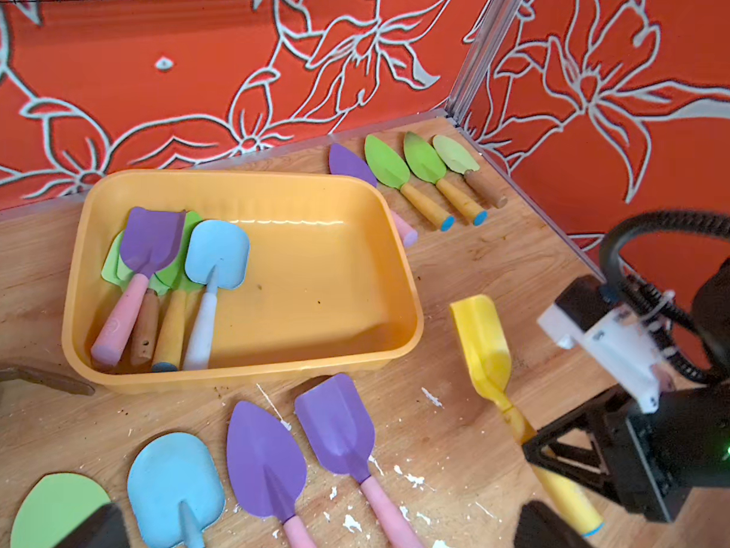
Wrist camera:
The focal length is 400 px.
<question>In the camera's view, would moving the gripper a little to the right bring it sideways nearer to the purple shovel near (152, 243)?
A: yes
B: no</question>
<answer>B</answer>
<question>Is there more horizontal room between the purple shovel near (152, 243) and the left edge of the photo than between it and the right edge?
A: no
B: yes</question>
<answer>A</answer>
